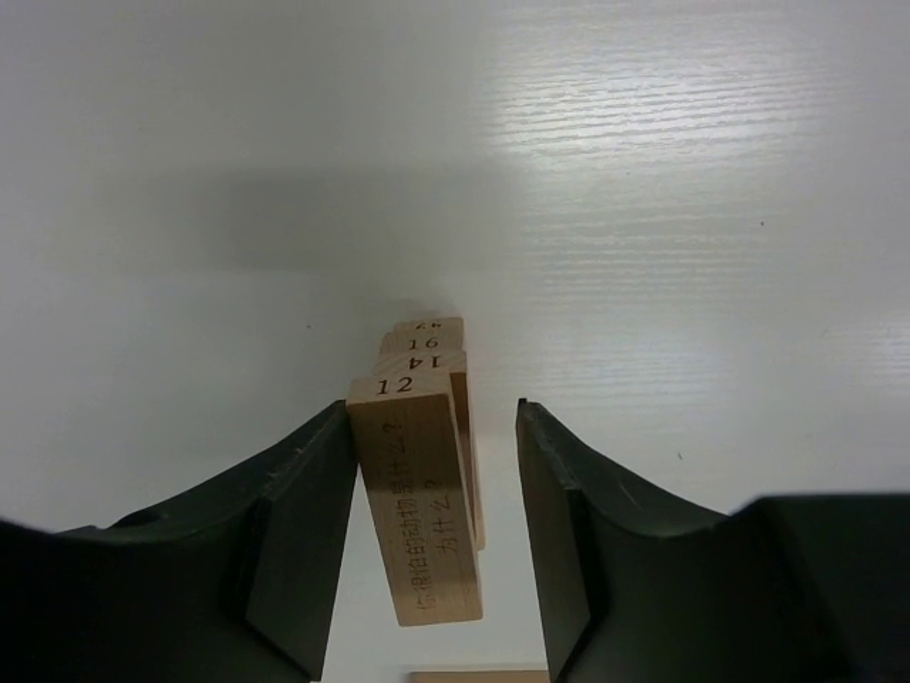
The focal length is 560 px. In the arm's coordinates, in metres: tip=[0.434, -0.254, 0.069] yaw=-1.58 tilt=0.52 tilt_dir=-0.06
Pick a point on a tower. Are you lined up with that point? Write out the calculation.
Tower: pixel (420, 497)
Spot straight below the gripper: (435, 411)
Error right in the picture ≈ -0.004 m
Error up in the picture ≈ -0.016 m
Picture right, in the arm's axes = (cos(yaw), sin(yaw)) = (cos(-1.58), sin(-1.58)) = (-0.009, -1.000)
Picture up, in the arm's axes = (-sin(yaw), cos(yaw)) = (1.000, -0.009)
Move = error right × picture right + error up × picture up = -0.004 × (-0.009, -1.000) + (-0.016) × (1.000, -0.009) = (-0.016, 0.004) m
New position = tip + move = (0.434, -0.254) + (-0.016, 0.004) = (0.418, -0.250) m
Length of the move = √((-0.016)² + 0.004²) = 0.016 m
Lined up (within 0.02 m)? 0.016 < 0.02, so yes
